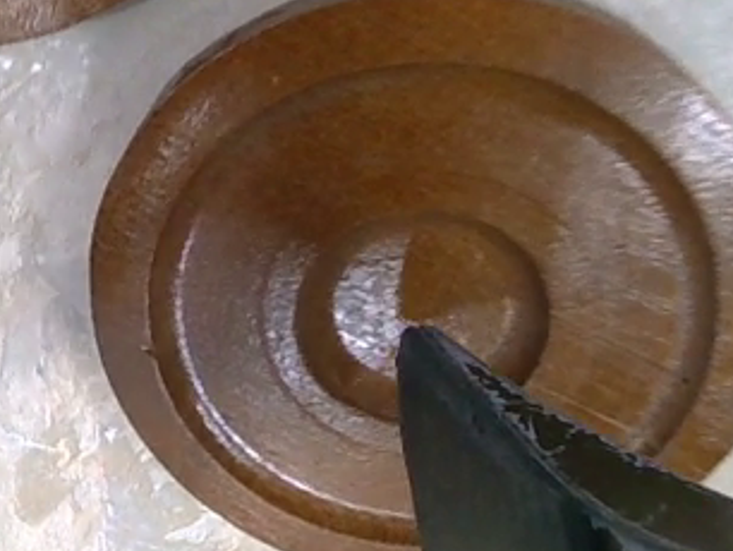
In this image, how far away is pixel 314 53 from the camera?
133mm

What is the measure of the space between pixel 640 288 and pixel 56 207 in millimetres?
97

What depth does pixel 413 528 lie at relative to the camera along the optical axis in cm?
17.8

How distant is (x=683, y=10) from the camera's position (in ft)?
0.456

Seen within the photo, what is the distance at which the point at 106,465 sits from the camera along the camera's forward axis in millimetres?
184

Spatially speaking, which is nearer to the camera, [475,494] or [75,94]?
[475,494]

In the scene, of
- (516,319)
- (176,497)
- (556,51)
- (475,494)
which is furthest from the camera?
(176,497)

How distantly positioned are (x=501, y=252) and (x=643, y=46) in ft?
0.123

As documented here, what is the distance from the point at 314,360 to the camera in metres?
0.161

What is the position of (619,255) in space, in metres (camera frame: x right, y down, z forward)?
(0.038, -0.003, 0.149)

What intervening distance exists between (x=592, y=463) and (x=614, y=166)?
59 millimetres

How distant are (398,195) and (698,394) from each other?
0.059 m

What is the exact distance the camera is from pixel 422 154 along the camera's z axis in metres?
0.142

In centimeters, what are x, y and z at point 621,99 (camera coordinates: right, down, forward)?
(3.6, -2.5, 13.6)

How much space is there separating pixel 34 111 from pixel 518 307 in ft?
0.281

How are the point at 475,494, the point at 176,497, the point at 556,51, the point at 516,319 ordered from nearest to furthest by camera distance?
the point at 475,494 → the point at 556,51 → the point at 516,319 → the point at 176,497

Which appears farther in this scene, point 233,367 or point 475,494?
point 233,367

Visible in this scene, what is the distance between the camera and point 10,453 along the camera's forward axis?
7.22 inches

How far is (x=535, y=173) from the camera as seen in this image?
0.471ft

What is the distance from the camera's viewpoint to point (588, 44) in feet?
0.435

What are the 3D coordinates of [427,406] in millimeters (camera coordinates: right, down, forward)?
(8, 18, 132)

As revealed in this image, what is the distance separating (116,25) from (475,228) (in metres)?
0.065

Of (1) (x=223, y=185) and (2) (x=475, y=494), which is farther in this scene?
(1) (x=223, y=185)
